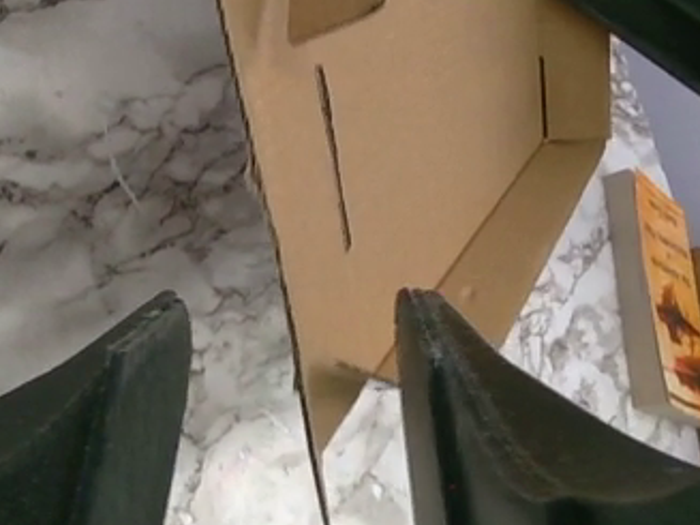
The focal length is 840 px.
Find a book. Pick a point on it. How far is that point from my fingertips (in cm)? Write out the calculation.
Where the fingertips would meet: pixel (292, 308), depth ≈ 14.9 cm
Book: pixel (656, 279), depth ≈ 60.4 cm
Forward = object depth - fingertip depth = 60.4 - 14.9 = 45.5 cm
Right of the fingertips ≈ 24.0 cm
Down from the fingertips ≈ 3.6 cm
Total distance = √(forward² + right² + down²) = √(45.5² + 24.0² + 3.6²) = 51.6 cm
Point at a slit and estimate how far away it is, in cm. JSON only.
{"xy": [322, 86], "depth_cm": 20.3}
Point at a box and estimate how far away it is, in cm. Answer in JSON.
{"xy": [427, 97], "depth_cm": 26.5}
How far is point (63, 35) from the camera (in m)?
0.303
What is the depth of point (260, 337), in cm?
33.4
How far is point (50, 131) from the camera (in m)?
0.288
